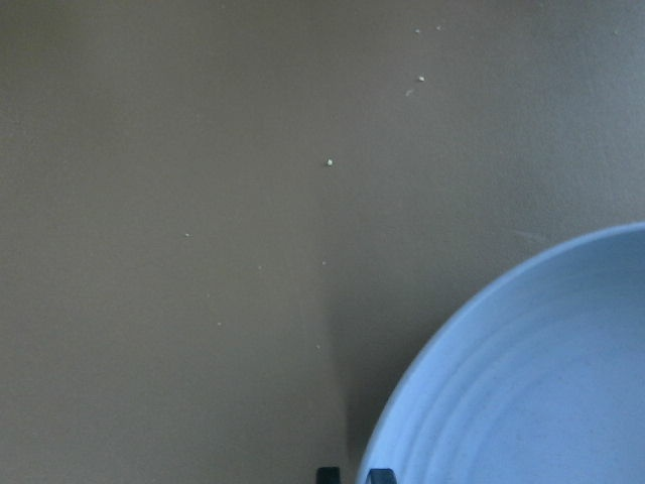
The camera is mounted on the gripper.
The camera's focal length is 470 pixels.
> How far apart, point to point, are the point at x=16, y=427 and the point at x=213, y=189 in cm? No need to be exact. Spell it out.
Eleven centimetres.
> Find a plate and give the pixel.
x=534, y=383
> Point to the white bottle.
Not in the image.
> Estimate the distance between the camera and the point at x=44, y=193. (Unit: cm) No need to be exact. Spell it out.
Eighteen centimetres.
